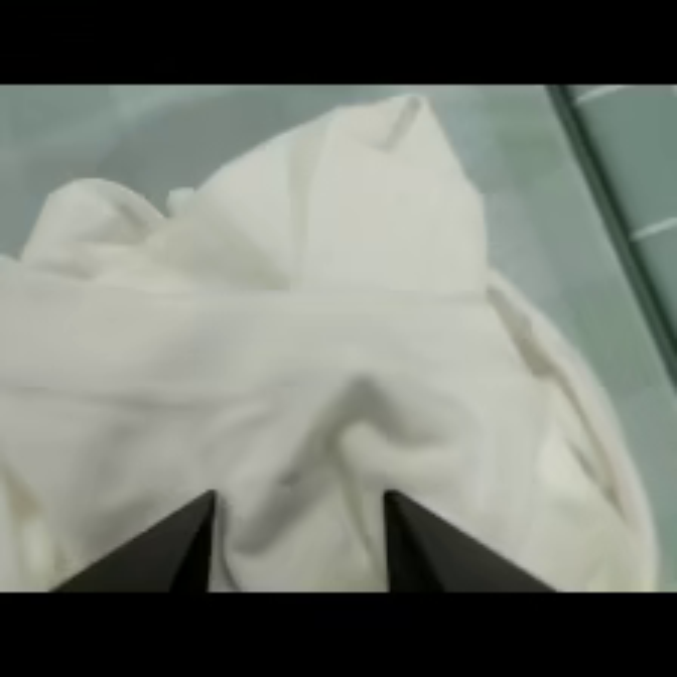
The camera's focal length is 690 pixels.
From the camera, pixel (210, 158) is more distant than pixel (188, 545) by 4.4 in.
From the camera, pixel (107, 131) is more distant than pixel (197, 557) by 3.9 in.
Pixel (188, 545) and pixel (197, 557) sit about 0.5 in from each other.
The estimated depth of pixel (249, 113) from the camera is 10.6 in.
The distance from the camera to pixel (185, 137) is 10.5 in.
